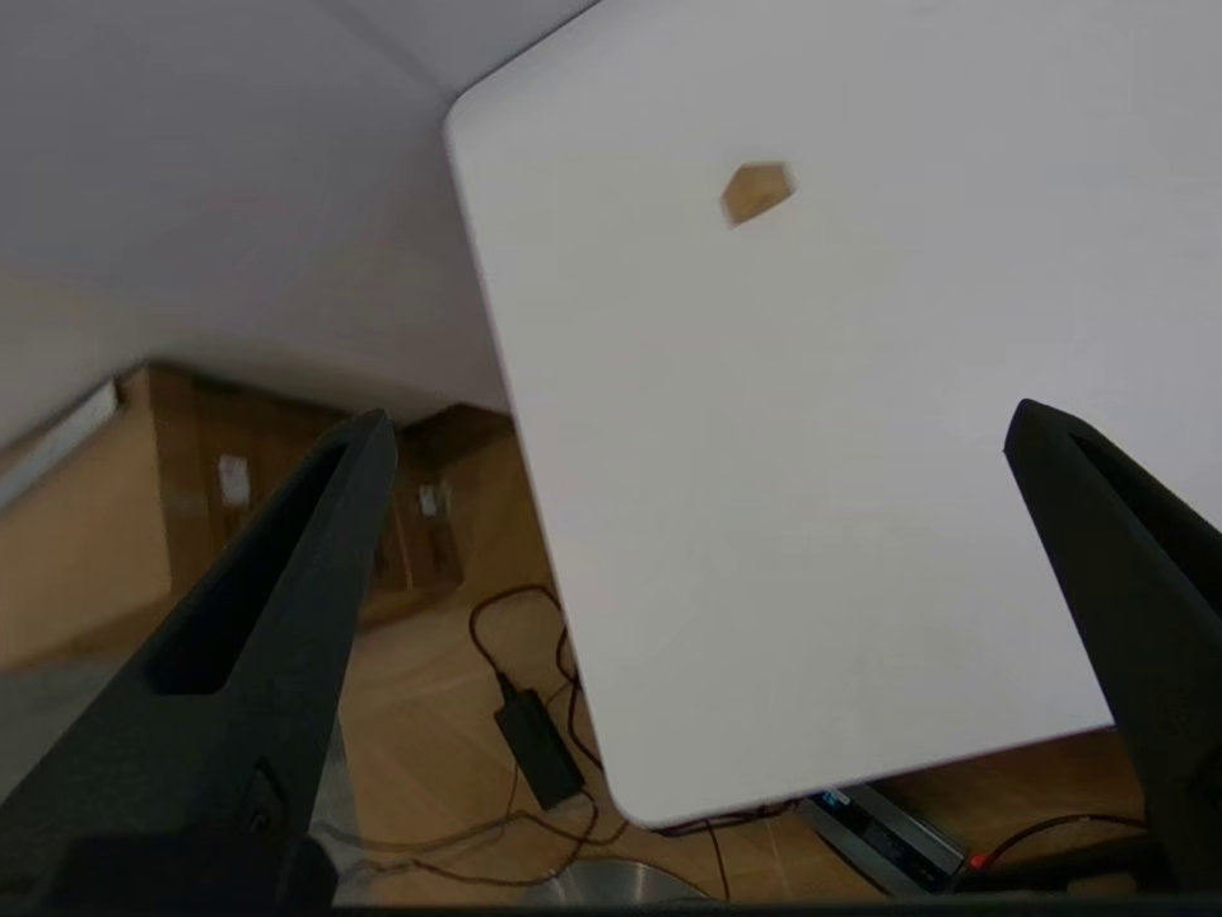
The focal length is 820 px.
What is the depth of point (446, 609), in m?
1.570
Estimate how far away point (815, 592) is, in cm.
51.3
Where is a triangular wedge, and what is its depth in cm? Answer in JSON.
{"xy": [758, 191], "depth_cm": 54.6}
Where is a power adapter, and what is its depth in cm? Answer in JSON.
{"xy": [539, 746], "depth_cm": 142.7}
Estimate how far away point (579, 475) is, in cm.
59.8
